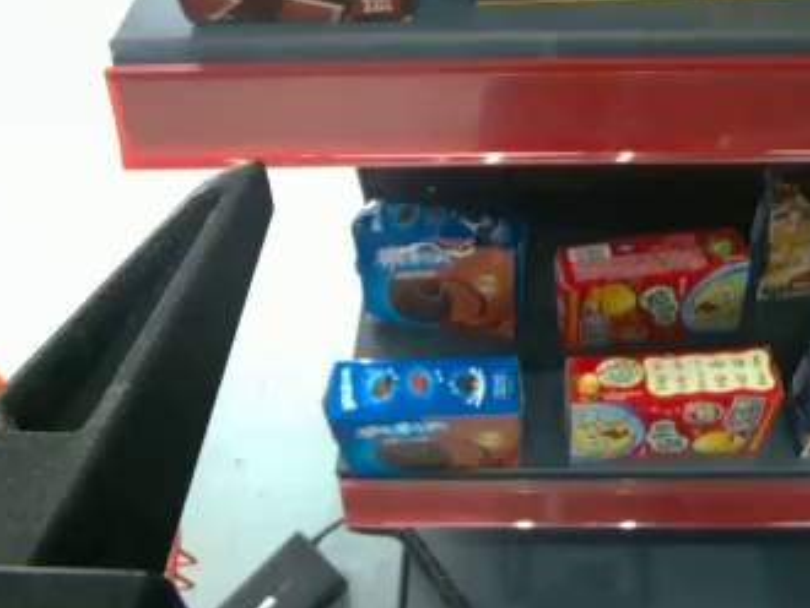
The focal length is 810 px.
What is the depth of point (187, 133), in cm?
28.3
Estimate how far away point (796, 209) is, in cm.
59.9
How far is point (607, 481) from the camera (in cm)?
56.7
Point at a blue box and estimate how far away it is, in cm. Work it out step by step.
Location: (423, 413)
Edge pixels: (327, 418), (519, 412)
Apparent size = sqrt((519 - 327)**2 + (418 - 412)**2) = 192 px
True size ~ 12.3 cm
Depth = focal length * true size / apparent size = 810 * 12.3 / 192 = 51.9 cm
